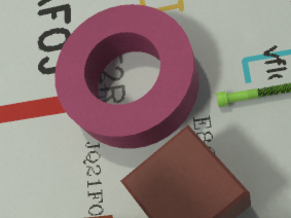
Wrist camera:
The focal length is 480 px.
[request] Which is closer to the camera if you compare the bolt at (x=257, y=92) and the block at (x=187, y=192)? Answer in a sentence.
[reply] That would be the block.
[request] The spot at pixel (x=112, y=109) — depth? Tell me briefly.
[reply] 7.5 inches or so.
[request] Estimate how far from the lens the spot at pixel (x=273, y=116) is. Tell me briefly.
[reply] Somewhere near 7.7 inches.
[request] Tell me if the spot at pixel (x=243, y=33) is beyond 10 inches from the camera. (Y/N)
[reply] N
